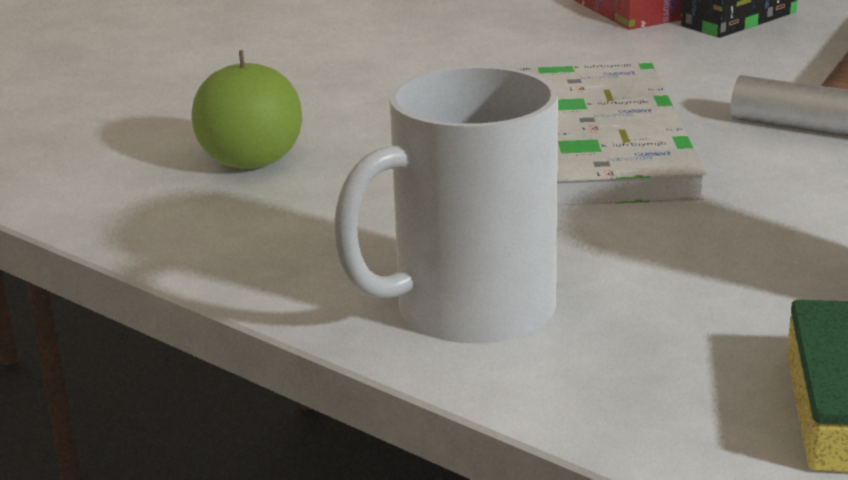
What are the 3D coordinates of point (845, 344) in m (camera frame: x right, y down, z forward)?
(0.171, 0.042, 0.586)

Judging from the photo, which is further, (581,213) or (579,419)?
(581,213)

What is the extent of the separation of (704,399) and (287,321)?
0.646ft

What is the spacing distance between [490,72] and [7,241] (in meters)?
0.29

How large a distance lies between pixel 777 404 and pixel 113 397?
183.4 cm

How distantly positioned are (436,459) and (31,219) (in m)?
0.29

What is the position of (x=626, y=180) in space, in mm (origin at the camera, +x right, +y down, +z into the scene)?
(109, -32, 774)

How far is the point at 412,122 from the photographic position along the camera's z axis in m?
0.62

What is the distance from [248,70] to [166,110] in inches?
5.07

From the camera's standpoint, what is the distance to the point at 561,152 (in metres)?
0.80

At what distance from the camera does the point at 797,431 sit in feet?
1.91

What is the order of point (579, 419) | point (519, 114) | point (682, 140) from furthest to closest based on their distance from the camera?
point (682, 140)
point (519, 114)
point (579, 419)

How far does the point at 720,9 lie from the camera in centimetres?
100.6

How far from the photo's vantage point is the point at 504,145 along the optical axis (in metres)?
0.61

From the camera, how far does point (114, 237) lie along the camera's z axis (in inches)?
29.97

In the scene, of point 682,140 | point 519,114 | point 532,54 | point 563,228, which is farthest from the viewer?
point 532,54

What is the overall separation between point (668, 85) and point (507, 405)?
1.282ft

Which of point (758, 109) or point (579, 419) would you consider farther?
point (758, 109)

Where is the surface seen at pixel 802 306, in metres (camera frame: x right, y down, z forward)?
(0.161, 0.028, 0.614)

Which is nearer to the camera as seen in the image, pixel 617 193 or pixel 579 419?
pixel 579 419

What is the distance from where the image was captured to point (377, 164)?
0.62 meters

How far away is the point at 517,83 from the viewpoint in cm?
66.4

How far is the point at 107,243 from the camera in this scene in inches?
29.73
